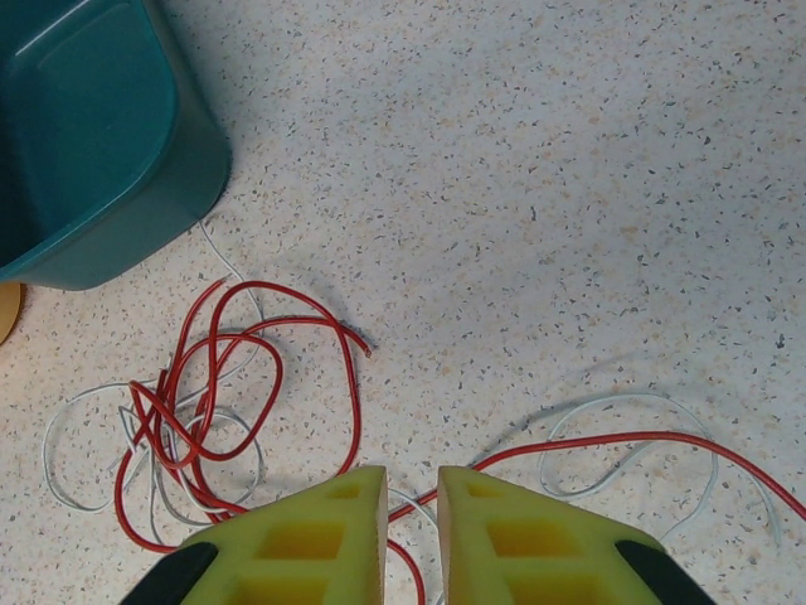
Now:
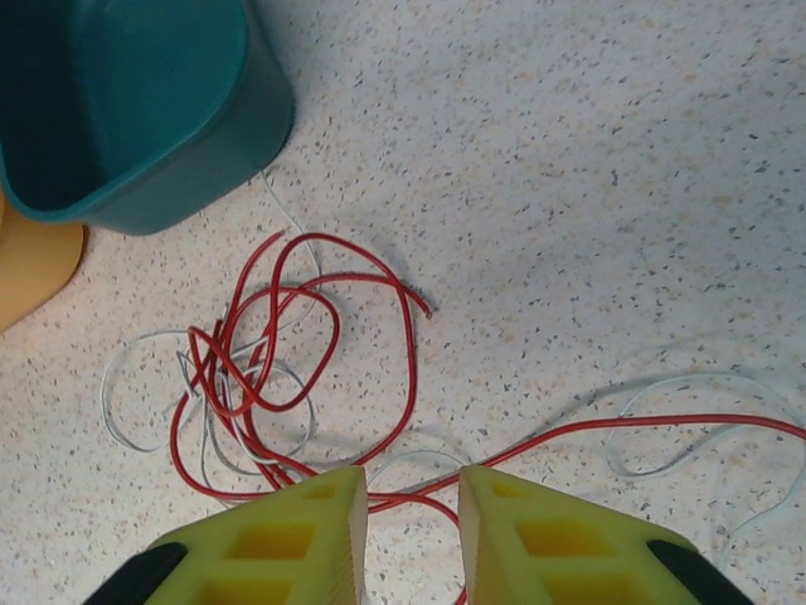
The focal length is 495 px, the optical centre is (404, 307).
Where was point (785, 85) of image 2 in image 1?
[674, 125]
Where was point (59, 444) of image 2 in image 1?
[0, 511]
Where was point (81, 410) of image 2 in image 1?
[21, 472]
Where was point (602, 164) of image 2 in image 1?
[521, 201]
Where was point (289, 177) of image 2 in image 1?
[228, 225]
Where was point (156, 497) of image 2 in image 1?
[104, 557]
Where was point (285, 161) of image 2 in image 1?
[223, 210]
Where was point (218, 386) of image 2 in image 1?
[164, 438]
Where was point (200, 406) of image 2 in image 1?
[147, 459]
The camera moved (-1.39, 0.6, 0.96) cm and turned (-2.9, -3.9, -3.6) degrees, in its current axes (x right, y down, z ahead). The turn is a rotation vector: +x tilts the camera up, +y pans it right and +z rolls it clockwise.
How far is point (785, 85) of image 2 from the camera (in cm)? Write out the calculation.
In image 1: (674, 125)
Lens distortion: small
Corrected for the turn = (674, 125) rotated by (2.9, 3.9, 3.6) degrees = (738, 107)
Shift in x = 738 − 785 = -47 px
Pixels from centre = 738 − 404 = 334 px
Depth = (focal length × move right − pixels from centre × move ahead) ÷ shift = (495 × (-1.39) − 334 × 0.96) ÷ (-47) = (-688.05 − 320.64) ÷ (-47) = -1008.69 ÷ (-47) = 21.5 cm
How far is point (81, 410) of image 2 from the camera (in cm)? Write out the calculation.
In image 1: (21, 472)
Lens distortion: small
Corrected for the turn = (21, 472) rotated by (2.9, 3.9, 3.6) degrees = (69, 416)
Shift in x = 69 − 81 = -12 px
Pixels from centre = 69 − 404 = -335 px
Depth = (focal length × move right − pixels from centre × move ahead) ÷ shift = (495 × (-1.39) − (-335) × 0.96) ÷ (-12) = (-688.05 − (-321.6)) ÷ (-12) = -366.45 ÷ (-12) = 30.5 cm
